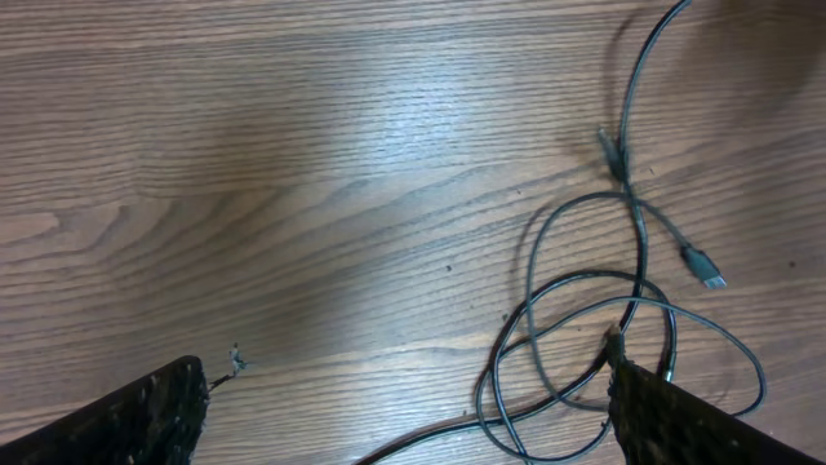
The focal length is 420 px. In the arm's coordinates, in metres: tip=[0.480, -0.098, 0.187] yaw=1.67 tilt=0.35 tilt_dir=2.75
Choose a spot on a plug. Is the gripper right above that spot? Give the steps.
Plug: pixel (701, 265)
Spot straight below the gripper: (364, 240)
Gap right in the image ≈ 0.251 m
Gap up in the image ≈ -0.021 m
Image right, in the arm's axes = (cos(yaw), sin(yaw)) = (cos(1.67), sin(1.67)) = (-0.099, 0.995)
Image up, in the arm's axes = (-sin(yaw), cos(yaw)) = (-0.995, -0.099)
Move = gap right · image right + gap up · image up = 0.251 · (-0.099, 0.995) + (-0.021) · (-0.995, -0.099) = (-0.004, 0.252) m
Target = tip + move = (0.480, -0.098) + (-0.004, 0.252) = (0.476, 0.154) m
Distance to move = √((-0.004)² + 0.252²) = 0.252 m
Lined up (within 0.02 m)? 0.252 ≥ 0.02, so no
